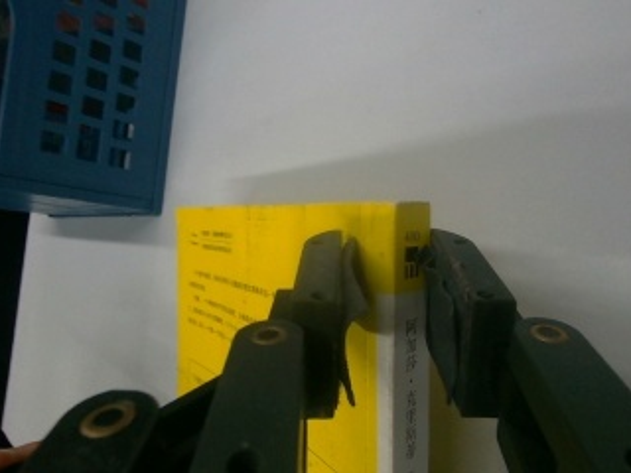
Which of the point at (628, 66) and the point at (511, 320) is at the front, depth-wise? point at (511, 320)
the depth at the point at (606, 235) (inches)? 4.2
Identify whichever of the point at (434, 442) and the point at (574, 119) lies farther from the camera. point at (434, 442)
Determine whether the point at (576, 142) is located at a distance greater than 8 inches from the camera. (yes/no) no
